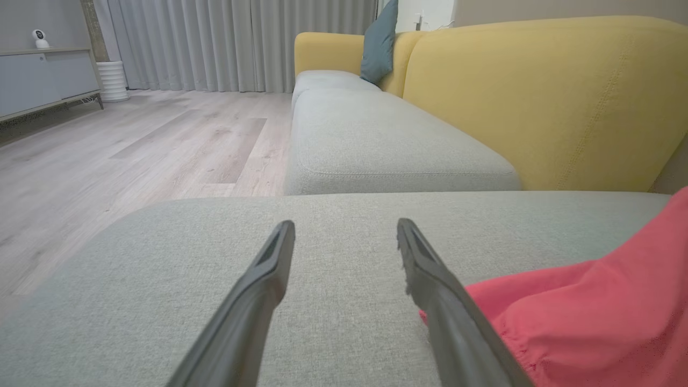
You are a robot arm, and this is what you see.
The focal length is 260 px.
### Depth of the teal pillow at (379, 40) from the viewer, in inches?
64.9 in

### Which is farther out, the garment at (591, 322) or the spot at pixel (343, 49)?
The spot at pixel (343, 49)

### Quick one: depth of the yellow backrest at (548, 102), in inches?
23.4 in

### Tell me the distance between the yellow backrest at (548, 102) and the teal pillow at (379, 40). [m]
1.354 m

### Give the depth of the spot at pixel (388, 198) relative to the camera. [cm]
39.2 cm

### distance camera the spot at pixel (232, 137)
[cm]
175.5 cm

